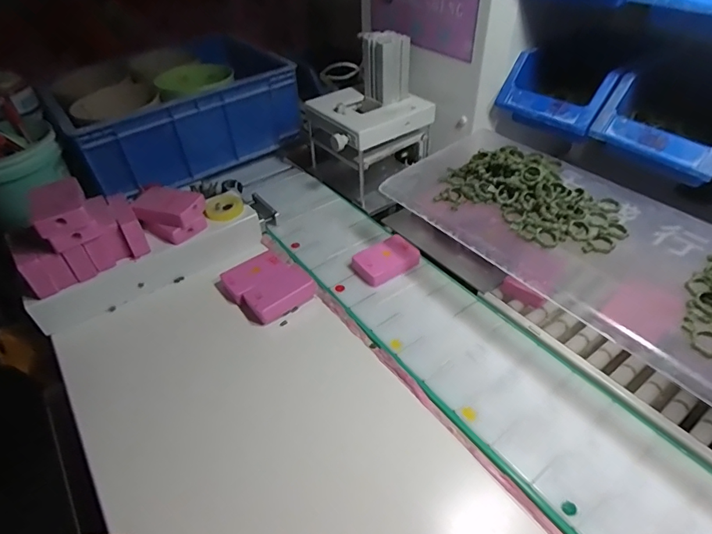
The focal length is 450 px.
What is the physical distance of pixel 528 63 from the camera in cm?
53.8

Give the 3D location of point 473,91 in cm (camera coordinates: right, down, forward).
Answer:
(14.7, -22.0, 56.4)

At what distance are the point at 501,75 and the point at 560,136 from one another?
190 millimetres

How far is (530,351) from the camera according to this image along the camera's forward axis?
42.5 cm

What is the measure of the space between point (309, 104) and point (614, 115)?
362 mm

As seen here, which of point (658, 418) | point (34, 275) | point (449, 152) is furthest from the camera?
point (449, 152)

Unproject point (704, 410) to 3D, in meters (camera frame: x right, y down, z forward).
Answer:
(0.297, 0.123, 0.384)

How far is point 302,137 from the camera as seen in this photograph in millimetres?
747

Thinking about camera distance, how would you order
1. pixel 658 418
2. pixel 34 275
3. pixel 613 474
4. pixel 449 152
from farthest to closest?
pixel 449 152 > pixel 34 275 > pixel 658 418 > pixel 613 474

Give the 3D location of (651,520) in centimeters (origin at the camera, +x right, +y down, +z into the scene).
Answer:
(20.6, 17.7, 31.4)

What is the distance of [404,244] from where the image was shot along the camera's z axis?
20.13 inches

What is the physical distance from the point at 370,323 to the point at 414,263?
0.310 ft

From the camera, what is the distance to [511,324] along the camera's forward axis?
1.478 ft

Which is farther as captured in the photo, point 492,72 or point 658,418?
point 492,72

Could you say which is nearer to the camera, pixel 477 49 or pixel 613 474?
pixel 613 474

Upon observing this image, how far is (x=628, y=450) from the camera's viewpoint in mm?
348

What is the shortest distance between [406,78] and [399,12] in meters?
0.090

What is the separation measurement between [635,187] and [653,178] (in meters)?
0.024

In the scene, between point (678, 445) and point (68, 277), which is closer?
point (678, 445)

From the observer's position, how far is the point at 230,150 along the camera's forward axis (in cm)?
68.7

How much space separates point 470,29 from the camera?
0.530 metres

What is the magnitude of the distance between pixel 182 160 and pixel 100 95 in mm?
128

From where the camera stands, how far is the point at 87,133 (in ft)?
1.753
